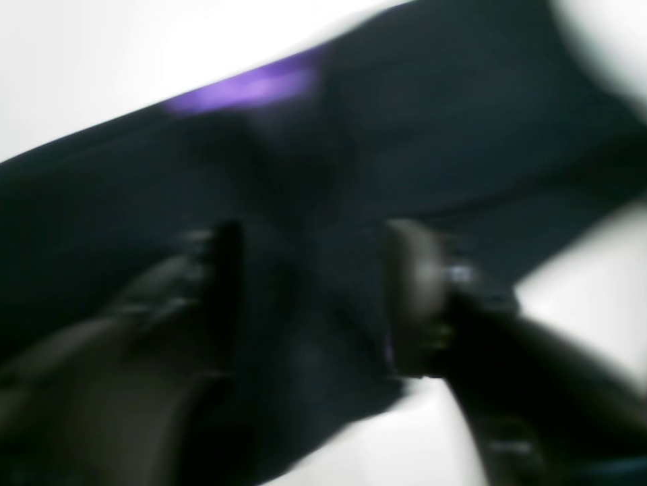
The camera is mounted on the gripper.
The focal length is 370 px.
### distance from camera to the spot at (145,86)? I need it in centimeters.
16.5

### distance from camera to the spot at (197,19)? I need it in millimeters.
176

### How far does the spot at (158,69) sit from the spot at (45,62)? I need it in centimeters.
4.7

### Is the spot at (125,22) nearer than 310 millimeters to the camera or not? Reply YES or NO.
YES

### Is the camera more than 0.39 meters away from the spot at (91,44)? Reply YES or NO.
NO

